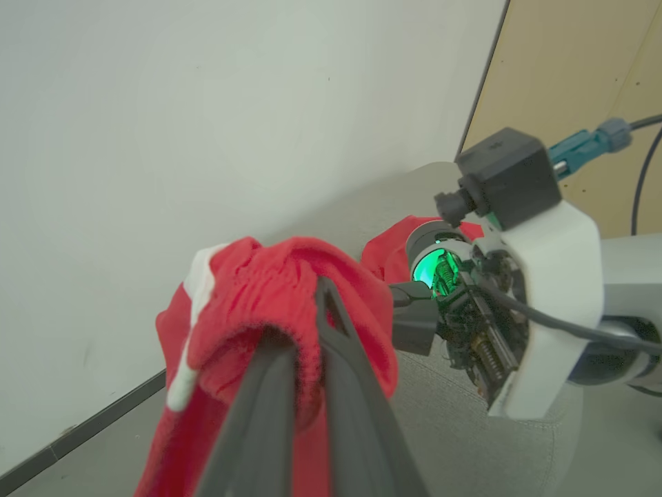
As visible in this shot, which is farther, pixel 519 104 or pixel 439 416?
pixel 519 104

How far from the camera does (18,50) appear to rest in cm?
29.7

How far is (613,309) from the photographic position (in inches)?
5.89

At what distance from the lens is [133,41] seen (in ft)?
1.241

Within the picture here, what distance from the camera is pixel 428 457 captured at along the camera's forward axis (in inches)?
16.62

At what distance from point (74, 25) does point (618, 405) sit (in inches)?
50.07

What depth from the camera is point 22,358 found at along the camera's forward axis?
0.428m

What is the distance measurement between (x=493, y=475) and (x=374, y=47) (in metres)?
0.858

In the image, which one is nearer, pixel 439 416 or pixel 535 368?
pixel 535 368

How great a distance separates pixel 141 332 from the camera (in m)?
0.587

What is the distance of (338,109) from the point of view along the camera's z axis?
2.597 feet

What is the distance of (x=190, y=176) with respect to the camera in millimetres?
534

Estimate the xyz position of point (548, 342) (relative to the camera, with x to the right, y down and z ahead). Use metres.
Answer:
(0.091, 0.039, 0.144)

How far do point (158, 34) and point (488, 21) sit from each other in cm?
143.9

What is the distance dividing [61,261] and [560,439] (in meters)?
0.646

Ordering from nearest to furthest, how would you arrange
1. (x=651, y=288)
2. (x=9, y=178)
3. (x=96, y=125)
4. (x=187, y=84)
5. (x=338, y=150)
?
(x=651, y=288) < (x=9, y=178) < (x=96, y=125) < (x=187, y=84) < (x=338, y=150)

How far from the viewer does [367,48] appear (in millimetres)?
779

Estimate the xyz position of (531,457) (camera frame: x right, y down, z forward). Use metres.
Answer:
(0.220, 0.230, 0.375)

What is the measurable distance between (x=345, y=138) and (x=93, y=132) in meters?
0.603

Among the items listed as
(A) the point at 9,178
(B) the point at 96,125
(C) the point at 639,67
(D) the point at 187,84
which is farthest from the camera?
(C) the point at 639,67

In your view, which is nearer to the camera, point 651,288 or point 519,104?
point 651,288

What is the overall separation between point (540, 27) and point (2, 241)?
187.5 centimetres

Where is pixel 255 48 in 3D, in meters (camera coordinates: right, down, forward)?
(-0.122, -0.325, 0.527)
